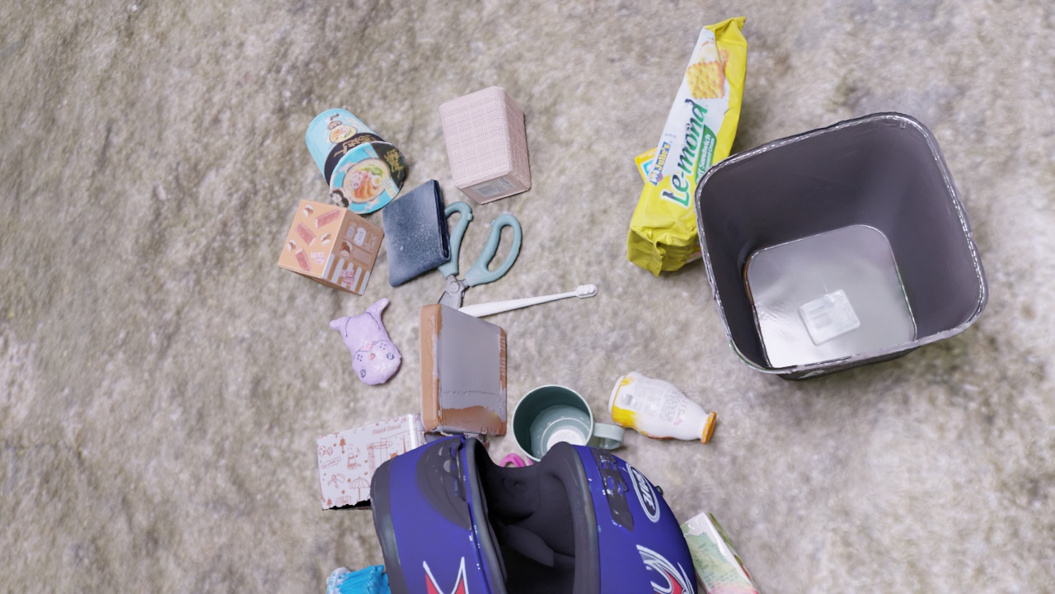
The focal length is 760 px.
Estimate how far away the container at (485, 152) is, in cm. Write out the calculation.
Edges: (477, 90), (499, 199)
Physical size: about 13.8 cm
Size in the image = sqrt((499 - 477)^2 + (199 - 90)^2) = 111 px
Distance = focal length * physical size / size in the image = 760 * 13.8 / 111 = 94.5 cm
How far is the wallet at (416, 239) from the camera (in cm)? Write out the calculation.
Edges: (435, 180), (393, 286)
Physical size: about 14.8 cm
Size in the image = sqrt((435 - 393)^2 + (286 - 180)^2) = 114 px
Distance = focal length * physical size / size in the image = 760 * 14.8 / 114 = 98.7 cm
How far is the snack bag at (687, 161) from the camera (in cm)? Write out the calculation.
Edges: (731, 17), (656, 276)
Physical size: about 27.7 cm
Size in the image = sqrt((731 - 656)^2 + (276 - 17)^2) = 270 px
Distance = focal length * physical size / size in the image = 760 * 27.7 / 270 = 78.0 cm
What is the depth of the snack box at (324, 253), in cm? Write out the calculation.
Edges: (288, 229), (375, 260)
Physical size: about 12.0 cm
Size in the image = sqrt((375 - 288)^2 + (260 - 229)^2) = 92 px
Distance = focal length * physical size / size in the image = 760 * 12.0 / 92 = 99.1 cm
